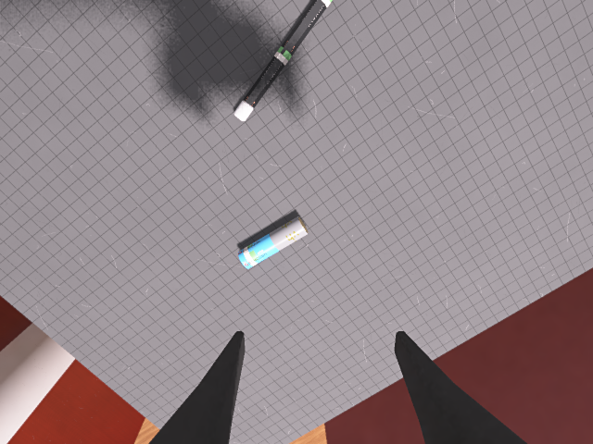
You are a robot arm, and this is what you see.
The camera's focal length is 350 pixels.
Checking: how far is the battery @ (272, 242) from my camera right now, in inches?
About 12.4 in from the camera.
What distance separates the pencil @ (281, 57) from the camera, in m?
I'd estimate 0.273 m.
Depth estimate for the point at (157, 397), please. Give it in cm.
Estimated at 38.9 cm.
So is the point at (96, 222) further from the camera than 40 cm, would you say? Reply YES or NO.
NO
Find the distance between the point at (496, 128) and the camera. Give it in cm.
30.7 cm or so.
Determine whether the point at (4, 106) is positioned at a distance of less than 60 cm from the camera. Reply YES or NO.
YES
